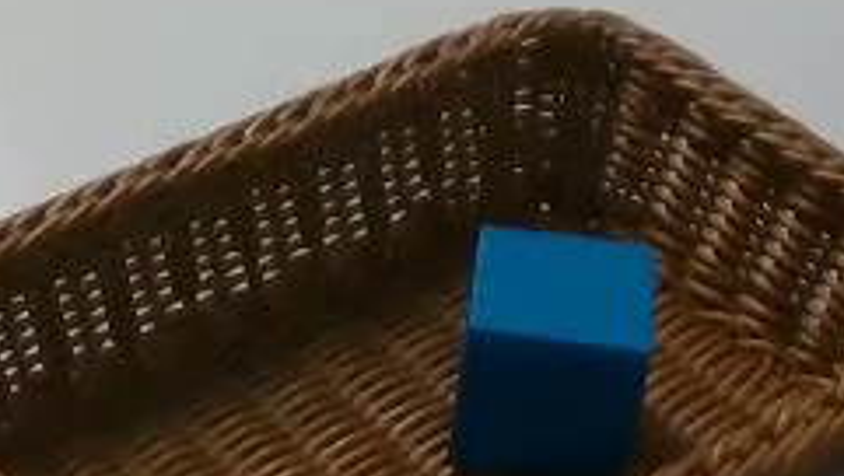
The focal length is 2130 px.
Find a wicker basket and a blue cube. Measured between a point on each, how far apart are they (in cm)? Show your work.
Wicker basket: at (169, 386), depth: about 64.3 cm
Blue cube: at (558, 344), depth: about 58.0 cm
Offset across the image: about 10.6 cm
Depth offset = 64.3 - 58.0 = 6.3 cm
Distance = sqrt(offset across the image^2 + depth offset^2) = sqrt(10.6^2 + 6.3^2) = 12.3 cm
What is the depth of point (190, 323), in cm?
65.1
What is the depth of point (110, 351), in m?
0.636
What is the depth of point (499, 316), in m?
0.586
